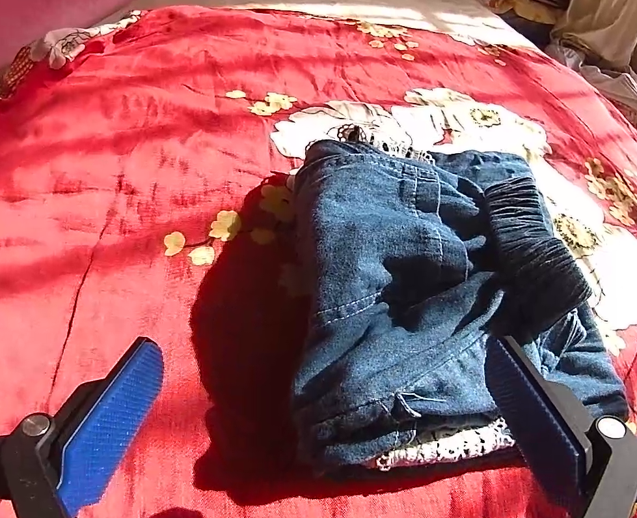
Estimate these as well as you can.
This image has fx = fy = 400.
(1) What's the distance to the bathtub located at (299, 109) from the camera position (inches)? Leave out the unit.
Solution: not in view
(2) Tell me the distance from the camera to point (431, 363). Answer in inches. Leave out the unit.
Solution: 5.9
(3) In the actual world, the red floral bedspread located at (75, 183) is how far from point (441, 244) (inches)? Leave out the unit.
Solution: 9.5
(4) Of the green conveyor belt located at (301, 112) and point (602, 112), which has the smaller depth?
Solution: not in view
